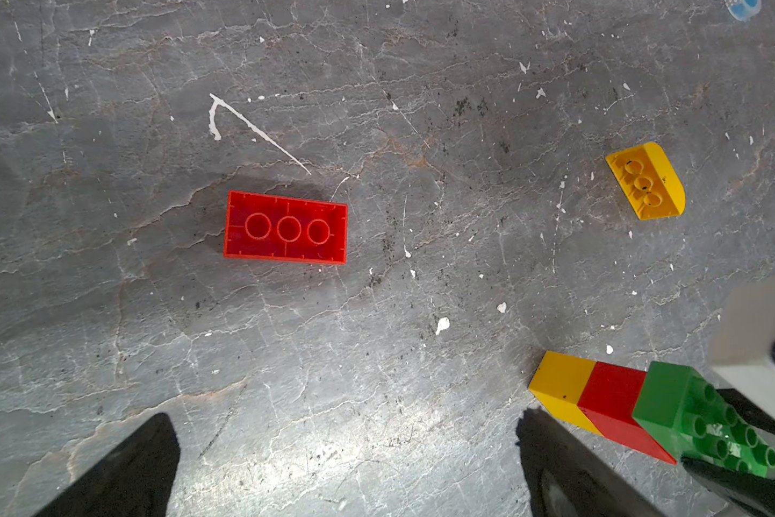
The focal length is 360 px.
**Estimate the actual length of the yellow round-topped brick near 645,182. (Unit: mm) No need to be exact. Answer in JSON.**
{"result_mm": 65}

